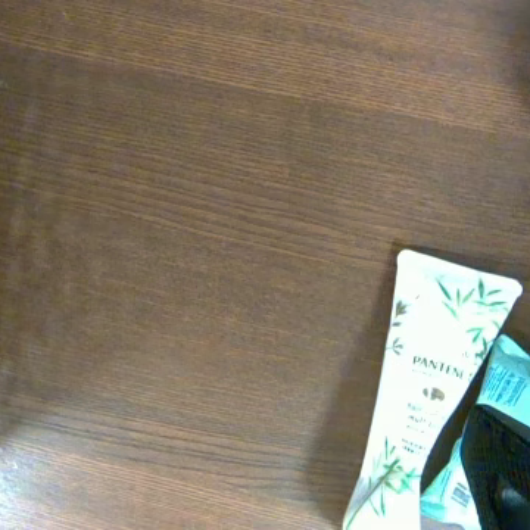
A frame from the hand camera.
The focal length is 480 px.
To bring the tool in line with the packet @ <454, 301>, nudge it right.
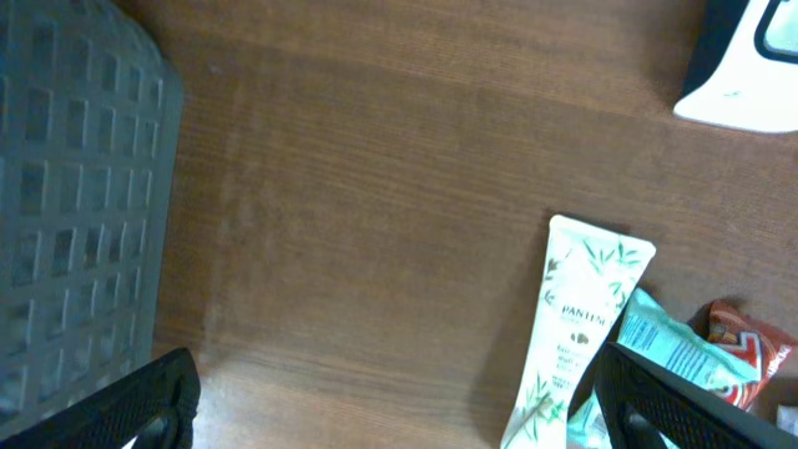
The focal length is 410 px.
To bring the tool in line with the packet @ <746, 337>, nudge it right.
